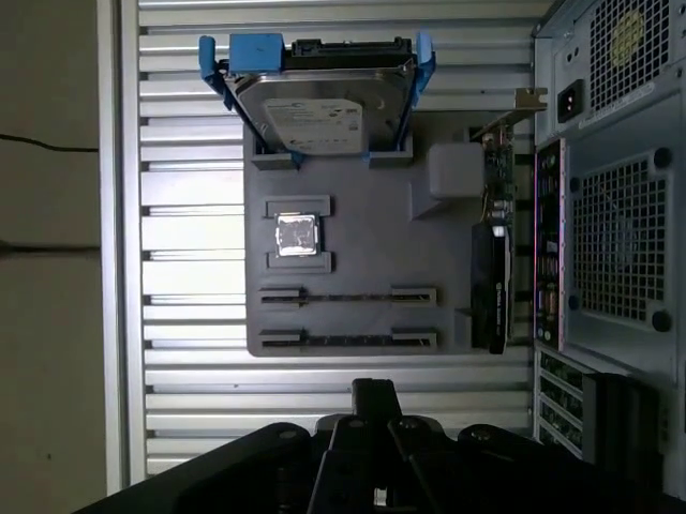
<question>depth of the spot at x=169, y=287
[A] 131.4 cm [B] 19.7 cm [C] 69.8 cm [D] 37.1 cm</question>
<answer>D</answer>
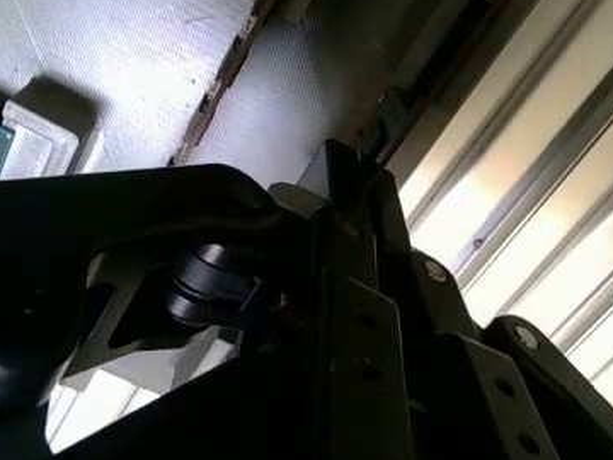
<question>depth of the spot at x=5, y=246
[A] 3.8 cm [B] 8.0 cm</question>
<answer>B</answer>
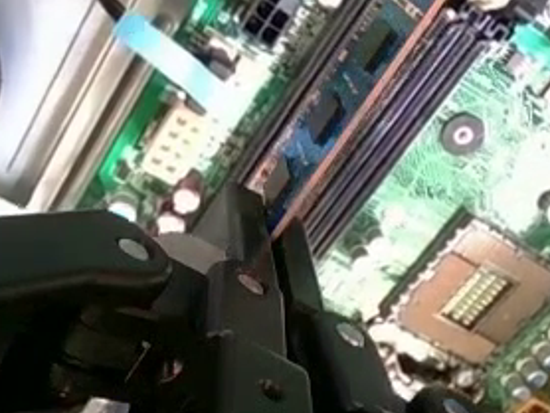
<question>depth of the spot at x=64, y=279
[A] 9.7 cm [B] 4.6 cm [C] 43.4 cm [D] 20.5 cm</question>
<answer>A</answer>
